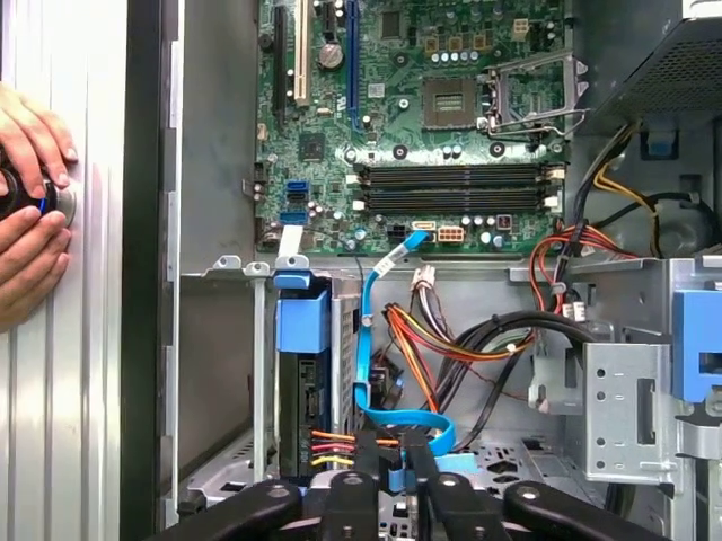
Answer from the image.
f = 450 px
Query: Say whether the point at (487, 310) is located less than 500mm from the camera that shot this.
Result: Yep.
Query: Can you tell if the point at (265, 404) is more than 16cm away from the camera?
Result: Yep.
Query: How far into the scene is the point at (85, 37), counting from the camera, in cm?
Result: 41.4cm.
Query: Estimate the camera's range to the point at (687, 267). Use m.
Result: 0.189m.
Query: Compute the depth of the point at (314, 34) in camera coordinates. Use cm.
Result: 36.0cm.
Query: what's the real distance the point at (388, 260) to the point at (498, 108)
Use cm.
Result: 14.6cm.
